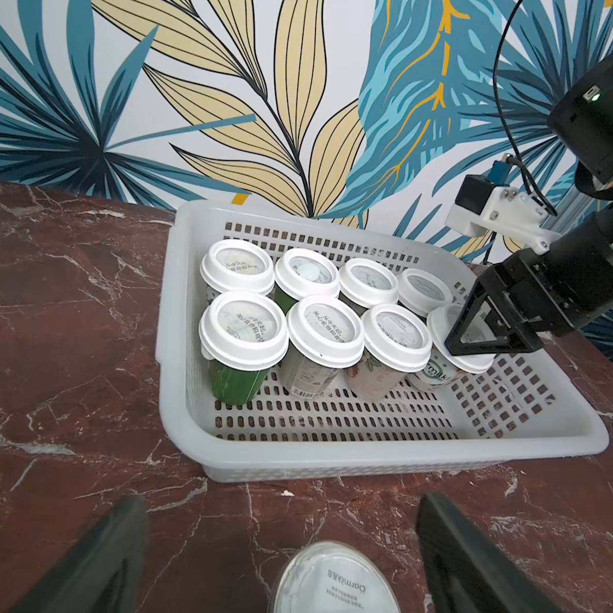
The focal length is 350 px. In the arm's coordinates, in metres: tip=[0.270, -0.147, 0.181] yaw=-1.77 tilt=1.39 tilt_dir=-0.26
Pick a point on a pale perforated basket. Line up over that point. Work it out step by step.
Pale perforated basket: pixel (376, 451)
Spot straight below the gripper: below the picture
Gap right in the picture ≈ 0.081 m
Gap up in the picture ≈ 0.068 m
Picture right, in the arm's axes = (cos(yaw), sin(yaw)) = (cos(-1.77), sin(-1.77)) = (-0.198, -0.980)
Picture up, in the arm's axes = (-sin(yaw), cos(yaw)) = (0.980, -0.198)
Move = gap right × picture right + gap up × picture up = 0.081 × (-0.198, -0.980) + 0.068 × (0.980, -0.198) = (0.051, -0.093) m
New position = tip + move = (0.270, -0.147) + (0.051, -0.093) = (0.321, -0.240) m
Distance to move = √(0.051² + (-0.093)²) = 0.106 m
Lined up before the move (within 0.02 m)? 0.106 ≥ 0.02, so no
